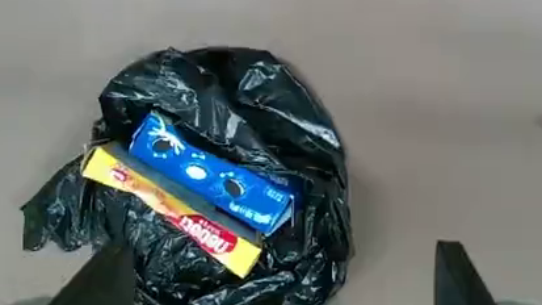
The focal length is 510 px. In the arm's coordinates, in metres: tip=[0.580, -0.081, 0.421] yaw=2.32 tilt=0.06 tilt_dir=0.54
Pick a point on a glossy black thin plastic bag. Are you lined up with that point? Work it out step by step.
Glossy black thin plastic bag: pixel (274, 142)
Where the gripper would land: (318, 60)
Offset right in the picture ≈ -0.043 m
Offset up in the picture ≈ -0.076 m
Picture right, in the arm's axes = (cos(yaw), sin(yaw)) = (cos(2.32), sin(2.32)) = (-0.681, 0.732)
Picture up, in the arm's axes = (-sin(yaw), cos(yaw)) = (-0.732, -0.681)
Move = offset right × picture right + offset up × picture up = -0.043 × (-0.681, 0.732) + (-0.076) × (-0.732, -0.681) = (0.085, 0.020) m
Target = tip + move = (0.580, -0.081) + (0.085, 0.020) = (0.665, -0.061) m
Distance to move = √(0.085² + 0.020²) = 0.087 m
Lined up (within 0.02 m)? 0.087 ≥ 0.02, so no
